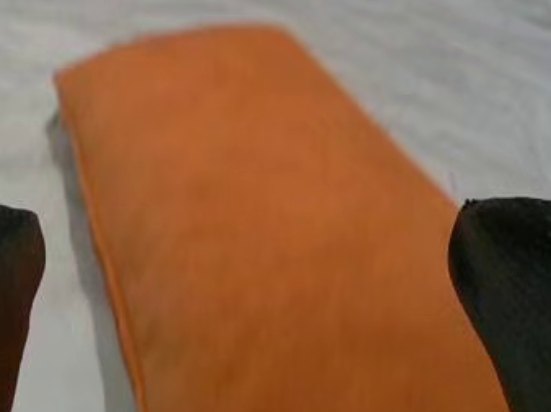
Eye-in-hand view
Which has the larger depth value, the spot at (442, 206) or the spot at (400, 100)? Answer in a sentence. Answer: Of the spot at (442, 206) and the spot at (400, 100), the one sitting further away is the spot at (400, 100).
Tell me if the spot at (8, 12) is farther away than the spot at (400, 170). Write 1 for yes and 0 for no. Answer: 1
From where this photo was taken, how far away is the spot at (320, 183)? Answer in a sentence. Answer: The image puts the spot at (320, 183) at a depth of 39.2 cm.
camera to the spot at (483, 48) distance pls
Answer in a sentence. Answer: By my estimate, the spot at (483, 48) is 74.3 cm from the camera.
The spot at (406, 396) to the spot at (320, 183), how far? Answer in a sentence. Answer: The spot at (320, 183) lies at a distance from the spot at (406, 396) of about 14.1 cm.
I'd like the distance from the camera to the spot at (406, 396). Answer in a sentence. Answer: The camera is separated from the spot at (406, 396) by 29.1 cm.
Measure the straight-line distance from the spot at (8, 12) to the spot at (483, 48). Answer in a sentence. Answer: The segment joining the spot at (8, 12) and the spot at (483, 48) has a length of 54.7 cm.
